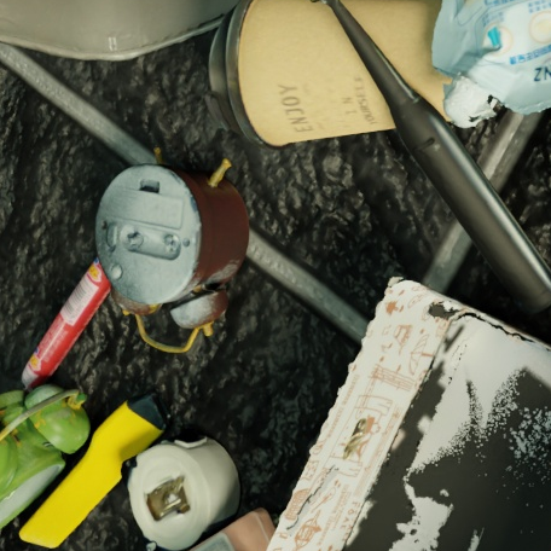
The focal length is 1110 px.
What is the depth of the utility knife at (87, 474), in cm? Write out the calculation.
Opposite edges: (155, 401), (28, 543)
True size parallel to the image plane ≈ 12.2 cm
Size in pixels = √((155 - 28)² + (543 - 401)²) = 191 px
Distance = focal length × true size / size in pixels = 1110 × 12.2 / 191 = 70.9 cm
